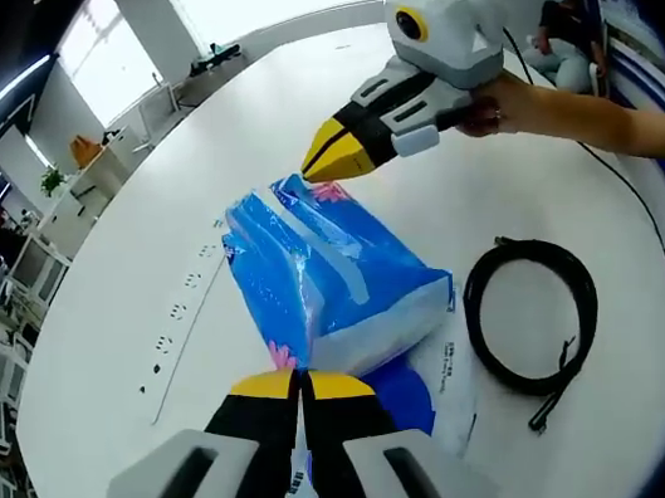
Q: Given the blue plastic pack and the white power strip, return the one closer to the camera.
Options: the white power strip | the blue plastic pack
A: the blue plastic pack
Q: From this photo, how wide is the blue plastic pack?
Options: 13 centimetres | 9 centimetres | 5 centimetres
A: 9 centimetres
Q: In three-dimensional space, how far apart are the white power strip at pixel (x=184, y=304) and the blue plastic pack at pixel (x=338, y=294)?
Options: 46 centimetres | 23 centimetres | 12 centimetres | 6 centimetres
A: 23 centimetres
